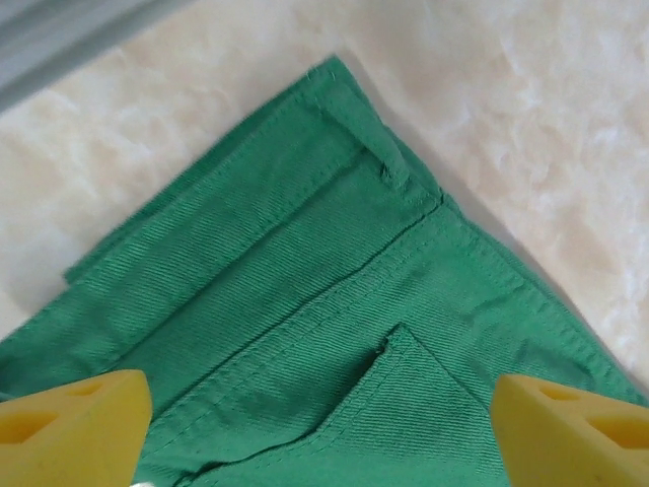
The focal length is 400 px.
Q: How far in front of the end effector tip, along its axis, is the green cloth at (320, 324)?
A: Approximately 75 millimeters.
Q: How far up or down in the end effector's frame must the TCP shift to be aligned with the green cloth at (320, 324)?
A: Down: 37 millimeters.
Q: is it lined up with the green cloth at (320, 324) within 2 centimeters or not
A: No.
